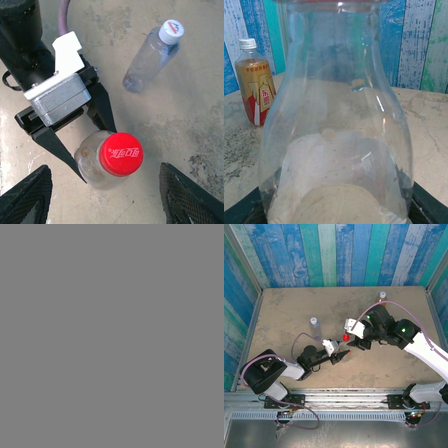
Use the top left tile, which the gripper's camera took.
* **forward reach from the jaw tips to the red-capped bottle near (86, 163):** 6.3cm
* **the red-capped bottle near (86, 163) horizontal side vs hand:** Left
